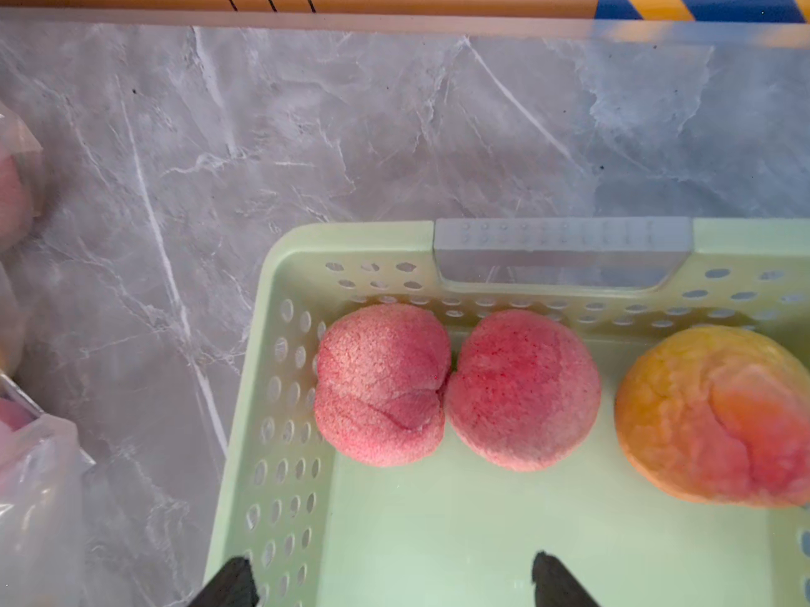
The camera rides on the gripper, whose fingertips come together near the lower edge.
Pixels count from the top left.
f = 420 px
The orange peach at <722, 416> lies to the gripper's right.
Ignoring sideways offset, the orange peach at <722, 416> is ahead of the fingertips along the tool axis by 1.9 inches.
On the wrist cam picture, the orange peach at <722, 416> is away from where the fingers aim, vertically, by 0.3 inches up.
